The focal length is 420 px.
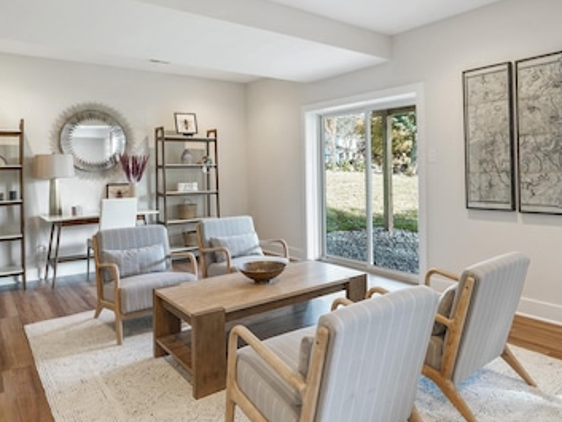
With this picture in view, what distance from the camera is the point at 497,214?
3.57 meters

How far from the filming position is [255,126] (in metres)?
6.75

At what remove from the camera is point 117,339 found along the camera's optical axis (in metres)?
3.43

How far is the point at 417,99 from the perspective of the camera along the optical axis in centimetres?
409

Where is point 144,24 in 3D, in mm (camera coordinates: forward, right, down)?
(3307, -1056, -1475)

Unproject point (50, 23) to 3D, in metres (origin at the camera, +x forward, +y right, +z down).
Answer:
(3.27, -1.73, -1.44)

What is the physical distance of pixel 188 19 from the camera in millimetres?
3190

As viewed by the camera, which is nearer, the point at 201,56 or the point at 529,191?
the point at 529,191

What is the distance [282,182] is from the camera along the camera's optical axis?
20.5ft

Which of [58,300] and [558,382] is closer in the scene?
[558,382]

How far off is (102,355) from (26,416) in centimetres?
71

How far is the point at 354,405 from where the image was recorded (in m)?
1.64

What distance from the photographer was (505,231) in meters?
3.53

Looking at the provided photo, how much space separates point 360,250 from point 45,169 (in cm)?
385

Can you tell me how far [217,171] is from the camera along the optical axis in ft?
21.3

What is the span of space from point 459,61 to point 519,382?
8.92 ft

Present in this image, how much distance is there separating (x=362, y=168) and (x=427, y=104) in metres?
1.37

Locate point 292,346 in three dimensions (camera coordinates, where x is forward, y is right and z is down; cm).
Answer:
(213, 7, 64)

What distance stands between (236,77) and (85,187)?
2597 millimetres

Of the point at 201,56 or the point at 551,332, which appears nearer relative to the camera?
the point at 551,332

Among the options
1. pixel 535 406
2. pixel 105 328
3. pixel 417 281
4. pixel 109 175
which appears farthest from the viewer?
pixel 109 175

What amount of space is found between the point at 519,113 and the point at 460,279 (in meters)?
2.04

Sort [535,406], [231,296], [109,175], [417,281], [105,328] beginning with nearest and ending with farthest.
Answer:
[535,406]
[231,296]
[105,328]
[417,281]
[109,175]
